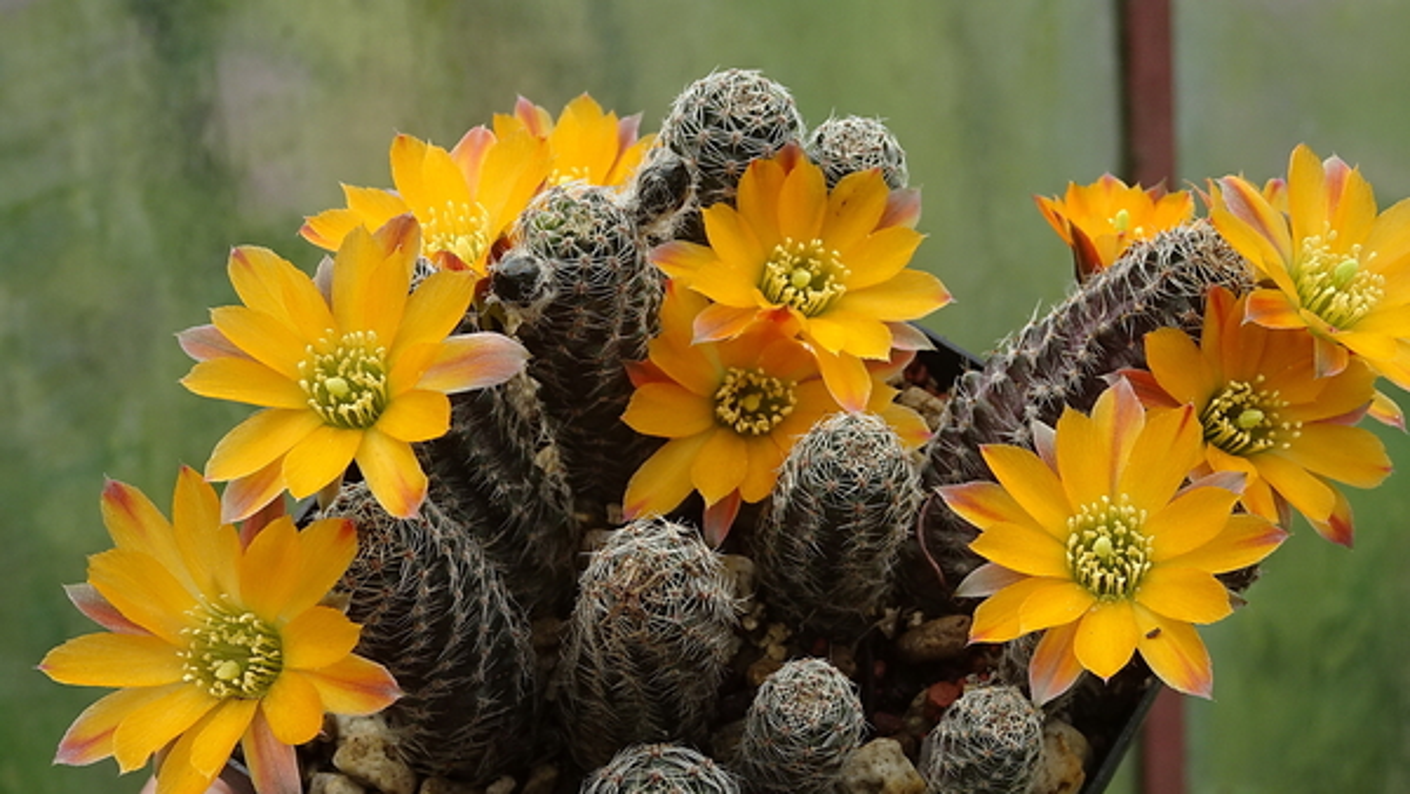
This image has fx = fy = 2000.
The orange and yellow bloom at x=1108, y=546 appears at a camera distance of 259 mm.
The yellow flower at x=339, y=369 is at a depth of 253 mm.
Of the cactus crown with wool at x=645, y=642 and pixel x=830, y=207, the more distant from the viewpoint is pixel x=830, y=207.
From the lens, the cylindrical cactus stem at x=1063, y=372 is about 280 mm away.
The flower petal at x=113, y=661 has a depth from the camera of 255 mm.
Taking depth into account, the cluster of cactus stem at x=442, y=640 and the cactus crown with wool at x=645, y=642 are 28 mm apart.
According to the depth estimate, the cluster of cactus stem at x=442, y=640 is 261 mm from the camera.
